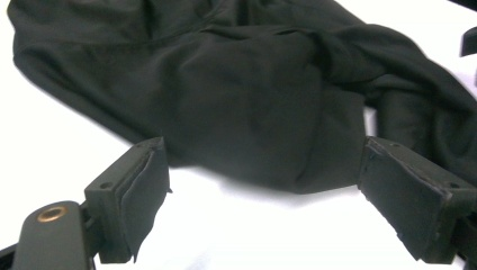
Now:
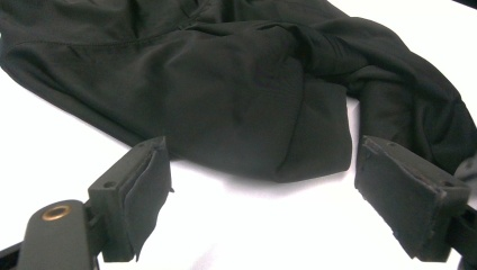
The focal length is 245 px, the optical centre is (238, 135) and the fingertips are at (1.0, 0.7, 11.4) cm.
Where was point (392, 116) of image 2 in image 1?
[410, 127]
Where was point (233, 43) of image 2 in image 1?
[250, 47]
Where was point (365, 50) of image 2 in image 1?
[383, 58]
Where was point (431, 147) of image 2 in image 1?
[451, 160]
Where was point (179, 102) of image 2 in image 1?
[194, 107]
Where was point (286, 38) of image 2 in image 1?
[306, 45]
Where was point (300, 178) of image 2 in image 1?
[319, 189]
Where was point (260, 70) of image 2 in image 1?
[278, 76]
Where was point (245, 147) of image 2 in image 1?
[263, 155]
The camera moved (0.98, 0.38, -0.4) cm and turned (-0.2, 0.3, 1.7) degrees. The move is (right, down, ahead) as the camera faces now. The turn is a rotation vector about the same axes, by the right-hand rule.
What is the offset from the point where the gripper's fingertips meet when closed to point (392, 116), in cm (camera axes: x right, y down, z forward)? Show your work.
Match in image 1: (410, 127)
Lens distortion: small
With the camera's turn undone = (410, 127) rotated by (0.2, -0.3, -1.7) degrees = (408, 121)
Shift in x = 408 - 392 = 16 px
Pixels from centre = 408 - 238 = 170 px
Depth = (focal length * move right - pixels from centre * move ahead) / shift = (245 * 0.98 - 170 * (-0.4)) / 16 = (240.1 - (-68)) / 16 = 308.1 / 16 = 19.3 cm
Right of the camera = (x - centre x) * depth / focal length = (392 - 238) * 19.3 / 245 = 12.1 cm
Down from the camera = (y - centre y) * depth / focal length = (116 - 135) * 19.3 / 245 = -1.5 cm
From the fingertips = (right, down, depth) - fingertips = (12.1, -1.5, 19.3) - (1.0, 0.7, 11.4) = (11.1, -2.2, 7.9) cm
Would closing now pinch that exact spot? no
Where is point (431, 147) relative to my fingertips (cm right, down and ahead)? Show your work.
Match in image 1: (451, 160)
Lens distortion: small
With the camera's turn undone = (451, 160) rotated by (0.2, -0.3, -1.7) degrees = (449, 153)
Shift in x = 449 - 431 = 18 px
Pixels from centre = 449 - 238 = 211 px
Depth = (focal length * move right - pixels from centre * move ahead) / shift = (245 * 0.98 - 211 * (-0.4)) / 18 = (240.1 - (-84.4)) / 18 = 324.5 / 18 = 18.0 cm
Right of the camera: about 14.4 cm
Down from the camera: about 0.9 cm
From the fingertips = (right, down, depth) - fingertips = (14.4, 0.9, 18.0) - (1.0, 0.7, 11.4) = (13.4, 0.2, 6.6) cm
Would closing now pinch that exact spot? no
